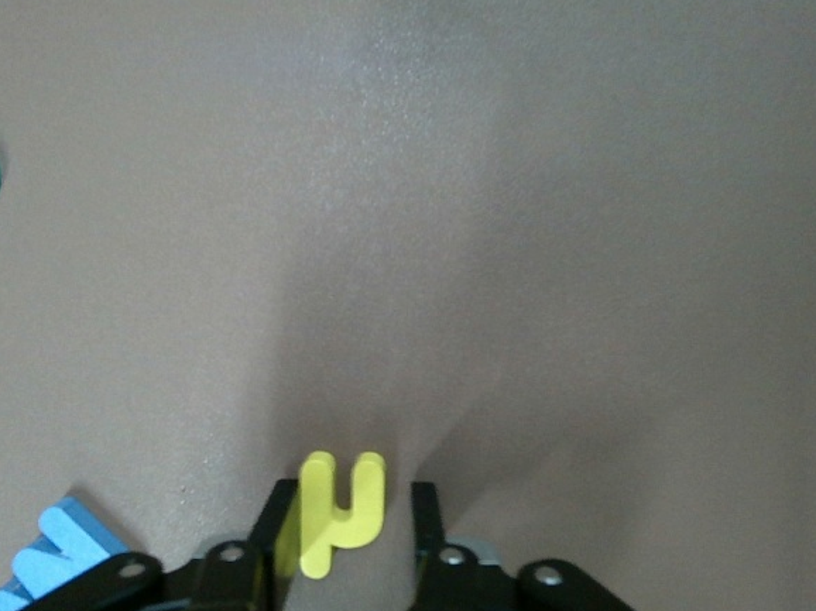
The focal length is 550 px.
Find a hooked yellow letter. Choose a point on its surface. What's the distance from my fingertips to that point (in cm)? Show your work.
Where the fingertips would meet: at (352, 528), depth ≈ 16.4 cm
Hooked yellow letter: at (331, 527), depth ≈ 15.1 cm
Forward = object depth - fingertip depth = 15.1 - 16.4 = -1.3 cm
Right of the fingertips ≈ -0.5 cm
Down from the fingertips ≈ -0.6 cm
Straight-line distance = sqrt(forward^2 + right^2 + down^2) = sqrt((-1.3)^2 + (-0.5)^2 + (-0.6)^2) = 1.5 cm
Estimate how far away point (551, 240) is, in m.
0.15
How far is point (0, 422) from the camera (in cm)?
16.0
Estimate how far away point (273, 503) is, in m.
0.14
